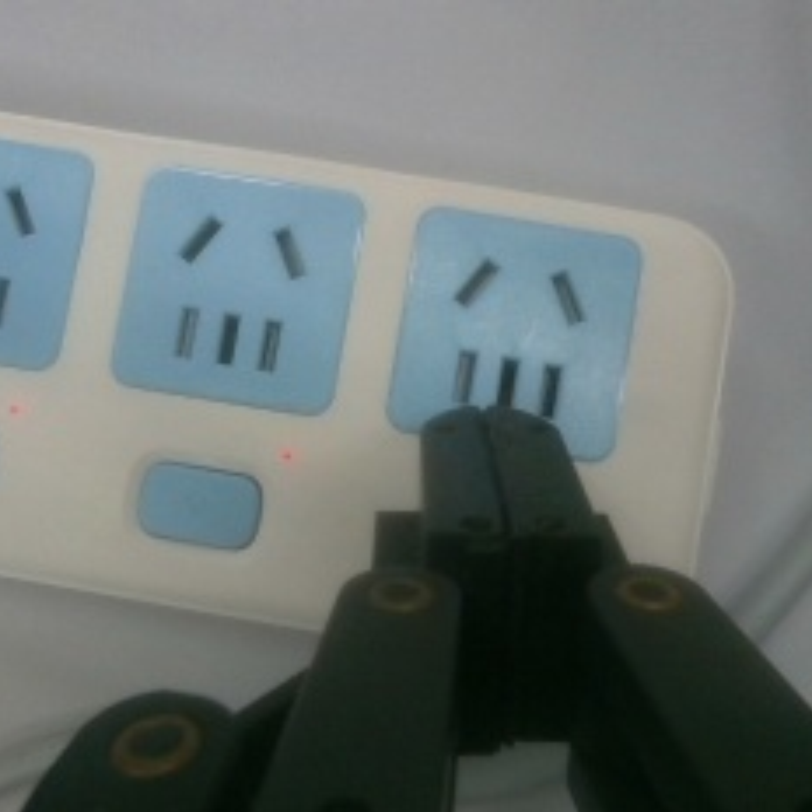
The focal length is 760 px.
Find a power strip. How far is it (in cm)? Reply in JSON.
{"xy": [75, 351], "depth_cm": 11.4}
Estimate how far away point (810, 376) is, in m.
0.142
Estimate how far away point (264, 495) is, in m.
0.112
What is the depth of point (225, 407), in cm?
11.3
